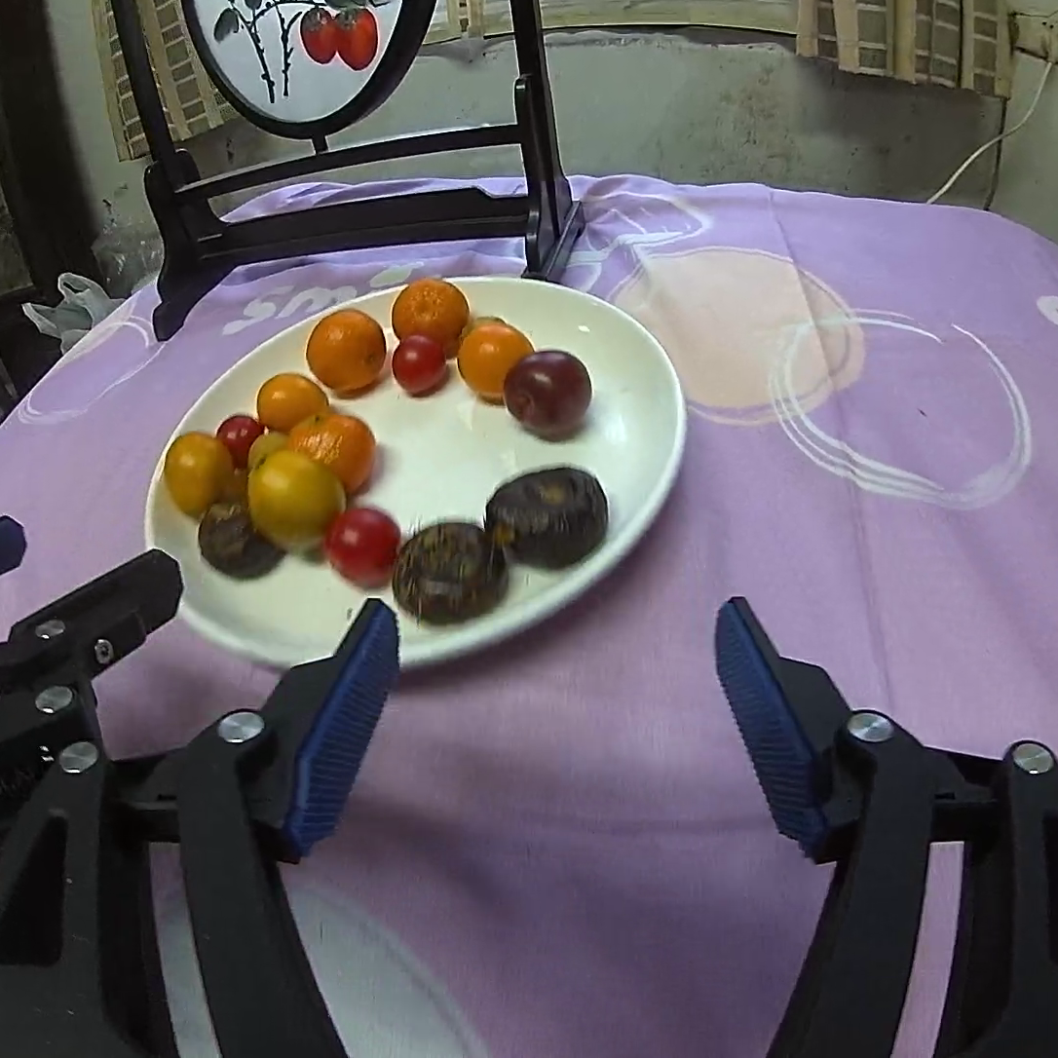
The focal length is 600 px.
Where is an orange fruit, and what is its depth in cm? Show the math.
Location: (487, 352)
Edges: (469, 385), (510, 325)
Span in pixels = √((510 − 469)² + (385 − 325)²) = 73 px
Physical span ≈ 3.5 cm
Distance from the camera = focal length × physical span ÷ span in pixels = 600 × 3.5 ÷ 73 = 28.8 cm
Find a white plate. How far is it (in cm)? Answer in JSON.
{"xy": [444, 448], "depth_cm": 28.4}
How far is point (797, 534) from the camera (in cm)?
22.8
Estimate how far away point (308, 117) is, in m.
0.366
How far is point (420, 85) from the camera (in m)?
0.893
